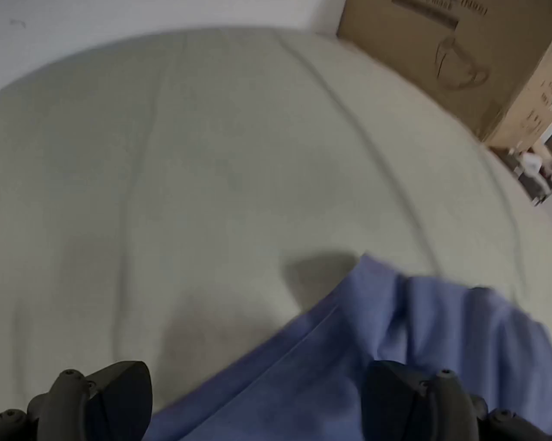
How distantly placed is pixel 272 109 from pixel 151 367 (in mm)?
245

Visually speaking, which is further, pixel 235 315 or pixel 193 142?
pixel 193 142

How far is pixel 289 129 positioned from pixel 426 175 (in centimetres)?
15.0

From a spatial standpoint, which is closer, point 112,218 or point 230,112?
point 112,218

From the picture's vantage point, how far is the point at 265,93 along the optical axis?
26.6cm

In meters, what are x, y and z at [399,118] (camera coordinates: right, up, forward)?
(0.173, 0.148, 0.306)

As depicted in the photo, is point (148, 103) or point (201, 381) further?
point (148, 103)

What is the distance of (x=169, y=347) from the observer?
0.098 metres

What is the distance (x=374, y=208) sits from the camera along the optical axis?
181mm

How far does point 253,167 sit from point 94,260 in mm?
126

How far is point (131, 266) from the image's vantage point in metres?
0.119

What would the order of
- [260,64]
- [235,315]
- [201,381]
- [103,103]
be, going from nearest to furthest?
1. [201,381]
2. [235,315]
3. [103,103]
4. [260,64]

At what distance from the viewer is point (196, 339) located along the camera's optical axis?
104 millimetres

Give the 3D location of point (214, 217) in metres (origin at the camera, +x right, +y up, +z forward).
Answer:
(-0.037, 0.002, 0.149)

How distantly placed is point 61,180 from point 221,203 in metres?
0.138

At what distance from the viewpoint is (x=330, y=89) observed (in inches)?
12.27

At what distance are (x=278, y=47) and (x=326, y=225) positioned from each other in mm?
434

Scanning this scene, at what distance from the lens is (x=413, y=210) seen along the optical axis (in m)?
0.192

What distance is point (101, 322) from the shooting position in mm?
97

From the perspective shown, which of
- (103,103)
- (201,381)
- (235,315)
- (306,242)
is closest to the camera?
(201,381)

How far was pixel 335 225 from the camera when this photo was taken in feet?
0.534

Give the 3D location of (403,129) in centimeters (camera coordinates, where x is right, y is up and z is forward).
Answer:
(16.8, 12.4, 28.8)

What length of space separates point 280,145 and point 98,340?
19.1cm
